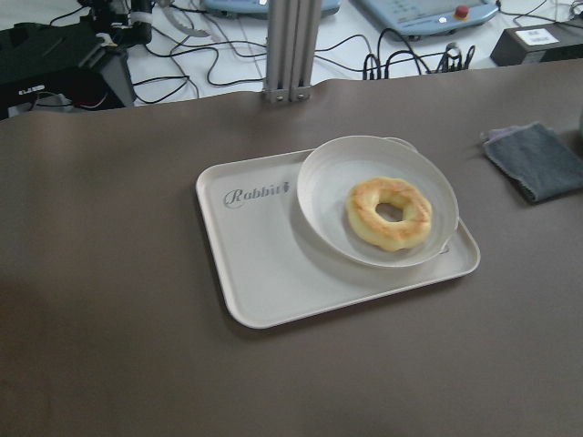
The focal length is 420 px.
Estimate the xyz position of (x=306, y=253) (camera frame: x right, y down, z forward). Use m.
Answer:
(0.017, 0.038, 0.493)

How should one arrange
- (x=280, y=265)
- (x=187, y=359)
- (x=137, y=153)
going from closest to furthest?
(x=187, y=359)
(x=280, y=265)
(x=137, y=153)

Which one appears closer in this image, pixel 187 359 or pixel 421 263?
pixel 187 359

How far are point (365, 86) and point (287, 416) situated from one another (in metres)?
0.497

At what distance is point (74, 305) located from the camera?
435 millimetres

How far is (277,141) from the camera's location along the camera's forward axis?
1.929 ft

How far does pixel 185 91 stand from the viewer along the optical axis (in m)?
0.776

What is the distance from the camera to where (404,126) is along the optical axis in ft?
2.074

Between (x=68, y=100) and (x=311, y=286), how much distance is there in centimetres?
53.3

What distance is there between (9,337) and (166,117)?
33.0 cm

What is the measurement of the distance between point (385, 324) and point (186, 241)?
0.242 meters

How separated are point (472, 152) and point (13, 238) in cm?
60.3

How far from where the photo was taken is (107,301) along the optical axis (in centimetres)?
44.1

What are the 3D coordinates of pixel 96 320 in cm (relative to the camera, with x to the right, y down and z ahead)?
(-19.9, 10.1, 42.9)

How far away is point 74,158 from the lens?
536 millimetres

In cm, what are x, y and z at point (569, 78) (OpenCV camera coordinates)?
(49.2, -25.2, 74.6)

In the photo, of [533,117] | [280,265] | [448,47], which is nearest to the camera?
[280,265]

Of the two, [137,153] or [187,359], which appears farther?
[137,153]

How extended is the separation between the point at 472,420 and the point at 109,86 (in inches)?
24.89

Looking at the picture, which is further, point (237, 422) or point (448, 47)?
point (448, 47)

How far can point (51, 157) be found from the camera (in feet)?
1.749

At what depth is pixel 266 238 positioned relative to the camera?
49.9 centimetres

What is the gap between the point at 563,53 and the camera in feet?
2.889
